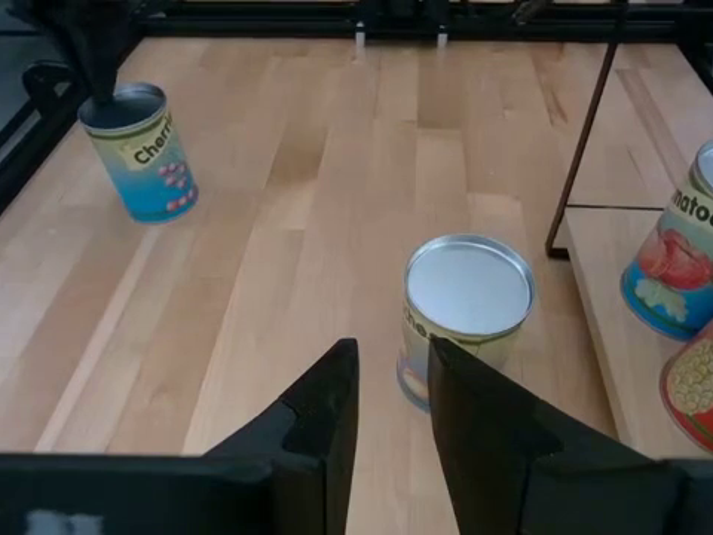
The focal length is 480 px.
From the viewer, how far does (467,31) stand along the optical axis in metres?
0.631

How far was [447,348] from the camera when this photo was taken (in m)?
0.101

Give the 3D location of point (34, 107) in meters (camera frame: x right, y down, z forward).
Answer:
(-0.380, -0.188, 0.555)

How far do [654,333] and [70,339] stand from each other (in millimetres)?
391

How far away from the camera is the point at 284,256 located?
395 mm

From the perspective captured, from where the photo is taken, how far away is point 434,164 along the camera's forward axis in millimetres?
469

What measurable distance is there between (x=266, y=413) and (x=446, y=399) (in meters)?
0.036

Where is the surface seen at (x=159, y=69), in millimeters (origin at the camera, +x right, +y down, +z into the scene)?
(-250, -252, 603)

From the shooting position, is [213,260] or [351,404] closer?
[351,404]

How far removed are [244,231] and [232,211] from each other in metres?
0.028

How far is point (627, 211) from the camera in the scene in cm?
35.9

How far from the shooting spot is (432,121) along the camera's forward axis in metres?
0.517

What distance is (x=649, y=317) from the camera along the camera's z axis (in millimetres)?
291

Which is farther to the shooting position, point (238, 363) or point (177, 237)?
point (177, 237)

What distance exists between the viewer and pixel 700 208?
23.9 cm

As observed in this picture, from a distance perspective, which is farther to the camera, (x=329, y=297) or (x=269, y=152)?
(x=269, y=152)

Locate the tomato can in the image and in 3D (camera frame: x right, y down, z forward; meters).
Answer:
(698, 245), at (0.173, -0.011, 0.245)

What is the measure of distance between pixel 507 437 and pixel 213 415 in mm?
276
